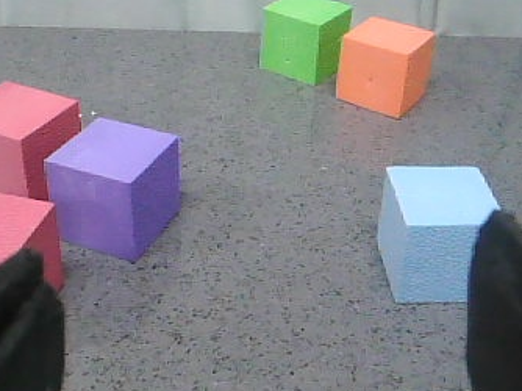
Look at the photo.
**Question:** To bring the orange cube located at column 386, row 57 to the purple cube located at column 113, row 177, should the robot move it toward the left or the right side of the image?
**Answer:** left

**Question:** Direction in the image for moving the orange cube located at column 386, row 57 to the purple cube located at column 113, row 177? Answer up or down.
**Answer:** down

**Question:** Is the orange cube located at column 386, row 57 narrow enough to fit between gripper fingers opened all the way to 4 in?
**Answer:** yes

**Question:** is the purple cube located at column 113, row 177 less than 5.3 in across
**Answer:** yes

